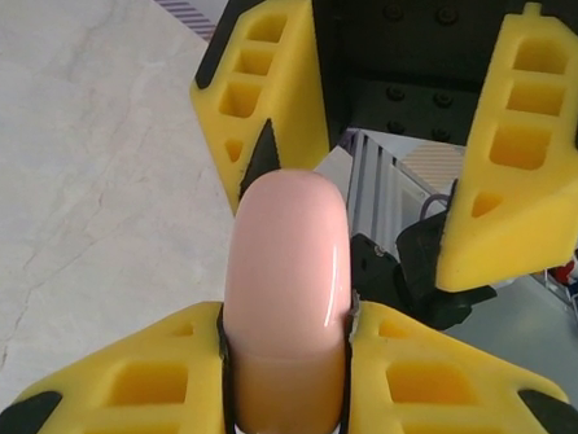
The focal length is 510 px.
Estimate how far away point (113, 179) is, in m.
0.44
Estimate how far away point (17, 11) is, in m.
0.49
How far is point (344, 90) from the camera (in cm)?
17.8
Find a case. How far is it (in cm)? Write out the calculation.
Pixel: (285, 285)
Edges: (223, 308), (350, 308)
Apparent size = 350 - 223 = 127 px
Real size ≈ 1.9 cm
Distance from the camera = focal length * real size / apparent size = 510 * 1.9 / 127 = 7.6 cm
